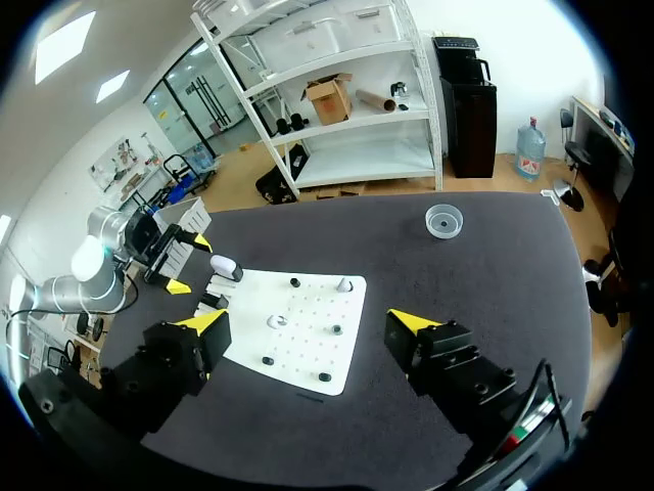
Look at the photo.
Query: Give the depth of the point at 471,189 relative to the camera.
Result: 1.185 meters
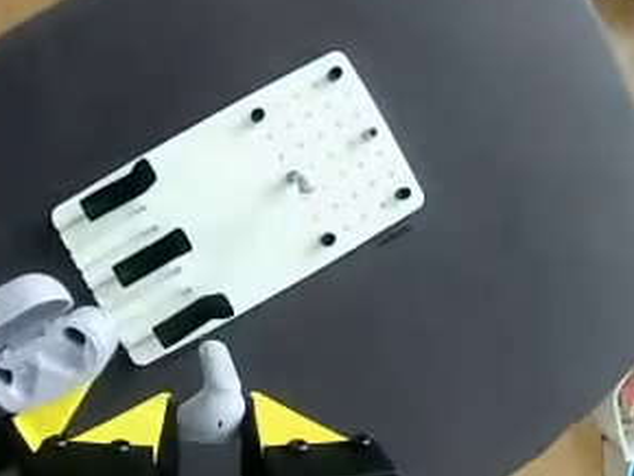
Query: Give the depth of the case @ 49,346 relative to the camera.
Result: 0.130 meters
